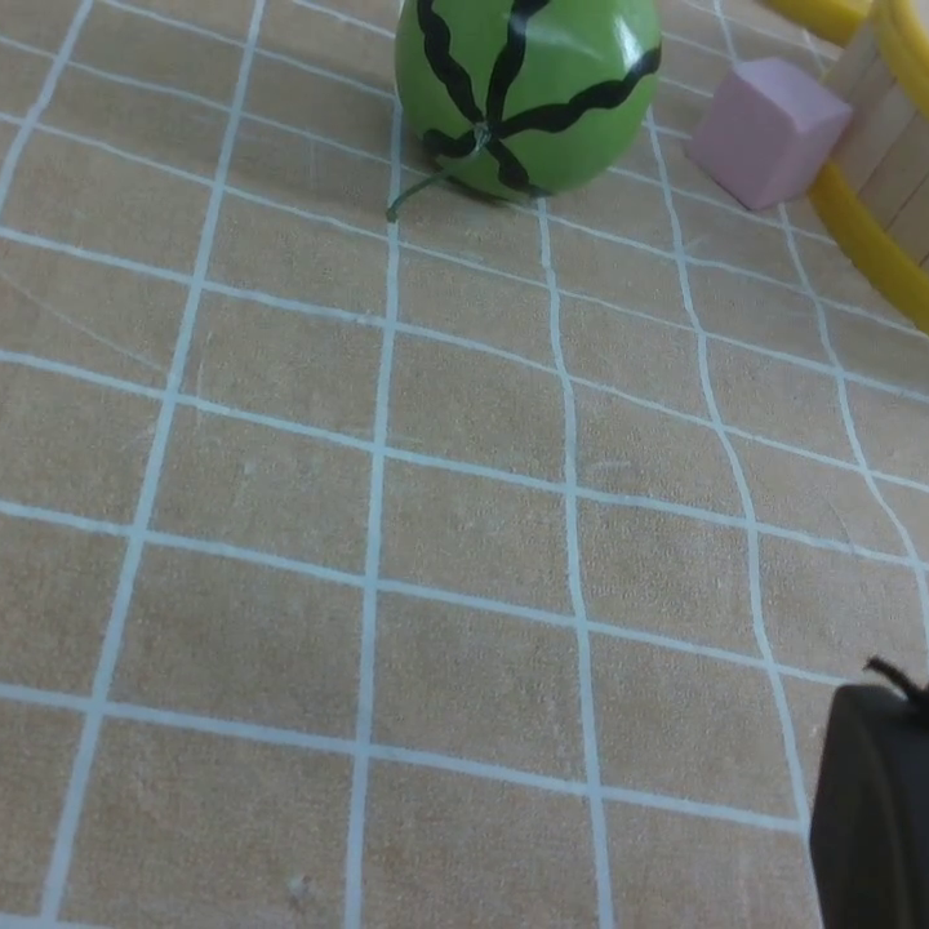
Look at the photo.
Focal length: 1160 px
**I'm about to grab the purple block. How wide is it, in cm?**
approx. 4.5 cm

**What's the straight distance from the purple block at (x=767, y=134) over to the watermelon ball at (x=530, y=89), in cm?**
approx. 12.4 cm

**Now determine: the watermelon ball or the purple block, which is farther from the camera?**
the purple block

